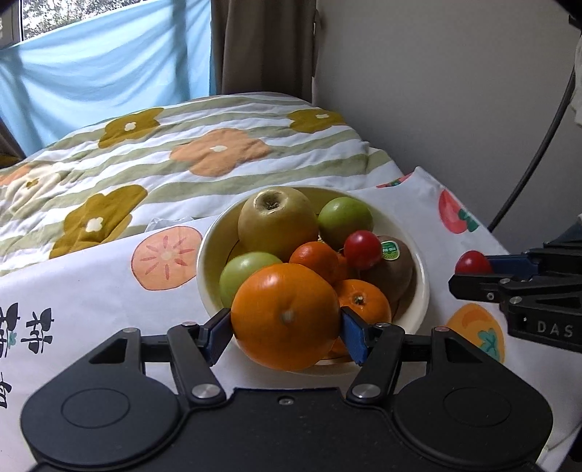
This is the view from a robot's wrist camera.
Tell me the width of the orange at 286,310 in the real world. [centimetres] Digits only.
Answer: 5.4
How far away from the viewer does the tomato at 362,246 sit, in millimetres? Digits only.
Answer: 208
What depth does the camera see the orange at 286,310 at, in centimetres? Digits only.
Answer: 12.2
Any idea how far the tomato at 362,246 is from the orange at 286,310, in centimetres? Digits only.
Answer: 10.9
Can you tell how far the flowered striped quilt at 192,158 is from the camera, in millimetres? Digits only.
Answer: 711
